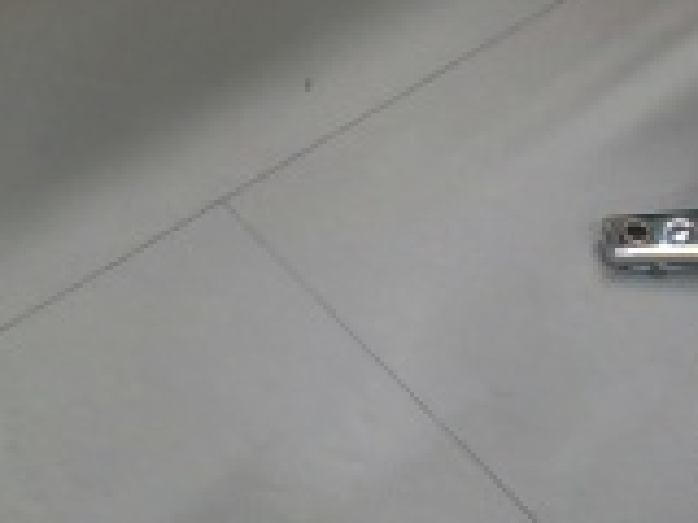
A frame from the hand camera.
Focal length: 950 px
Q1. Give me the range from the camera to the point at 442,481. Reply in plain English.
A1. The point at 442,481 appears at a camera distance of 5.6 inches.

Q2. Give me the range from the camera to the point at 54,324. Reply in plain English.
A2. The point at 54,324 appears at a camera distance of 6.0 inches.

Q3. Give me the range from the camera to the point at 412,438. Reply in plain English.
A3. The point at 412,438 appears at a camera distance of 5.7 inches.

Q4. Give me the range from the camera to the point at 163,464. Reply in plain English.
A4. The point at 163,464 appears at a camera distance of 5.5 inches.

